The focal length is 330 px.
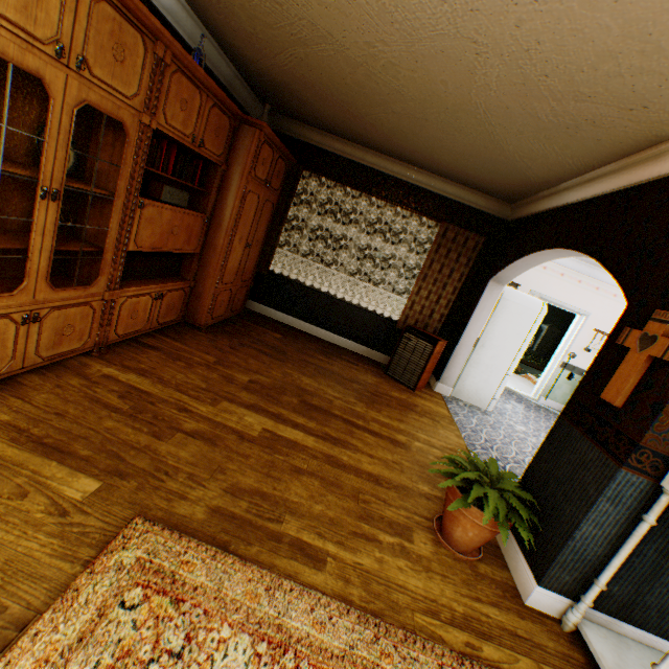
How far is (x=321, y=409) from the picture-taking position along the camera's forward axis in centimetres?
363

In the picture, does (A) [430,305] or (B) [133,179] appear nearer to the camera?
(B) [133,179]

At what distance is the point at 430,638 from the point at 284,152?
16.6 ft

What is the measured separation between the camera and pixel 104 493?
1.82 meters

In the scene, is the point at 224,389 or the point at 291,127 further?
the point at 291,127

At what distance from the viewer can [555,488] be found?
2.32 meters

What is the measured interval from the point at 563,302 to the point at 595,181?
16.3ft

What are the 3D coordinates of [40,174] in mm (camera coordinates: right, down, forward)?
(-1725, -941, 1961)

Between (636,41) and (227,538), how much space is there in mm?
3448

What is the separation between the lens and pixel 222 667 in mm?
1290

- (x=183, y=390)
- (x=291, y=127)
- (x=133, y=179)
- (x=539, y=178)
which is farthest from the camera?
(x=291, y=127)

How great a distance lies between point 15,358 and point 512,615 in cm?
362

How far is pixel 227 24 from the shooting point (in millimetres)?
3234

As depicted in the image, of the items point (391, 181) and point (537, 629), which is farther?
point (391, 181)

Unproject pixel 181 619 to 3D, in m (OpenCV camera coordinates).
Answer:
(-0.64, 1.18, 1.39)

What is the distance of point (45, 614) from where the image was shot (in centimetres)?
125

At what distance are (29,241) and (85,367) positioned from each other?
1.06m

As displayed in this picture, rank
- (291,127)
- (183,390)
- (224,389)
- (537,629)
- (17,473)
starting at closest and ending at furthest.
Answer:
1. (17,473)
2. (537,629)
3. (183,390)
4. (224,389)
5. (291,127)

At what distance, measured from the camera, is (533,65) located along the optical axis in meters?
2.21

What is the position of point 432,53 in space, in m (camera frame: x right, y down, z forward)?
(0.73, -2.09, 2.49)

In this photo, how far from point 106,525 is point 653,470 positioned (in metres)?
2.97

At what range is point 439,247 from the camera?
551 centimetres

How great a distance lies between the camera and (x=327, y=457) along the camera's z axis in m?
2.87
